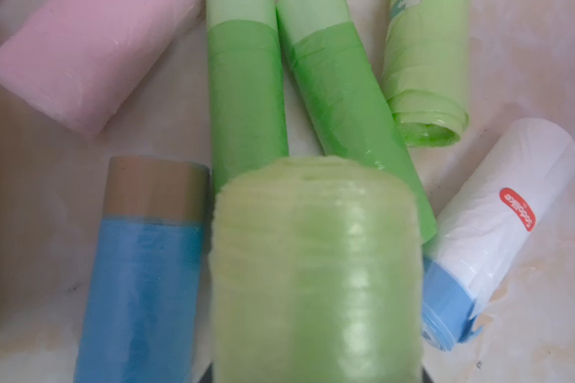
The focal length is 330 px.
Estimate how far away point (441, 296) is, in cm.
16.9
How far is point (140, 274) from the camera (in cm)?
14.0
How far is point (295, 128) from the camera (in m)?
0.207
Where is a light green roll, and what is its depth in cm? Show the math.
Pixel: (427, 36)
Edge pixels: (389, 28), (468, 29)
Span in the image = √((468 - 389)² + (29 - 28)²) = 79 px
True span ≈ 4.6 cm
Depth = focal length × true span / span in the image = 330 × 4.6 / 79 = 19.2 cm
